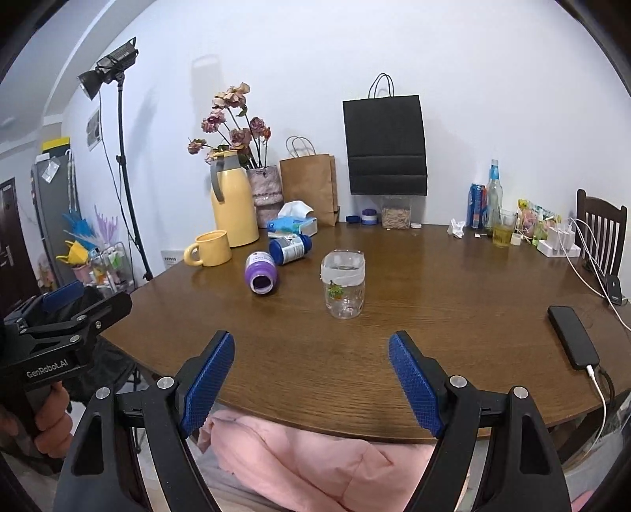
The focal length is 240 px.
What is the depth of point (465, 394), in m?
0.06
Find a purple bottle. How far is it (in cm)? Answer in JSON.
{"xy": [261, 274], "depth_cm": 43.2}
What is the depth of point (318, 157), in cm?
80.5
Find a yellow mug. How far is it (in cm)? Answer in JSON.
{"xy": [211, 246], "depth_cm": 60.4}
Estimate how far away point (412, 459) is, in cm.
15.7
